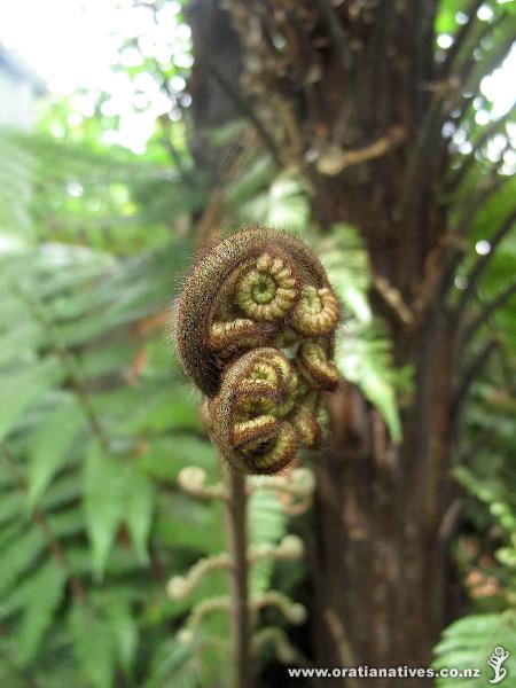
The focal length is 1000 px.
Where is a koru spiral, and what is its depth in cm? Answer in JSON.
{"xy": [259, 345], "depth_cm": 32.7}
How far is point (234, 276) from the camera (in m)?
0.323
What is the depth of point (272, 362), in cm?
31.6
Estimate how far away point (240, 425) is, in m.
0.316
